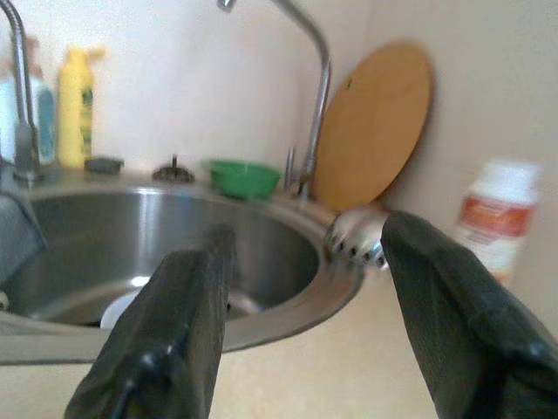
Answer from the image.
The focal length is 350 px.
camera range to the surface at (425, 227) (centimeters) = 8.7
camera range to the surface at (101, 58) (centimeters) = 59.3
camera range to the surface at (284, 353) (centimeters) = 23.2
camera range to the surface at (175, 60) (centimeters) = 62.8
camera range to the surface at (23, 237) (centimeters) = 42.1
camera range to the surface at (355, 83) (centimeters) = 65.6
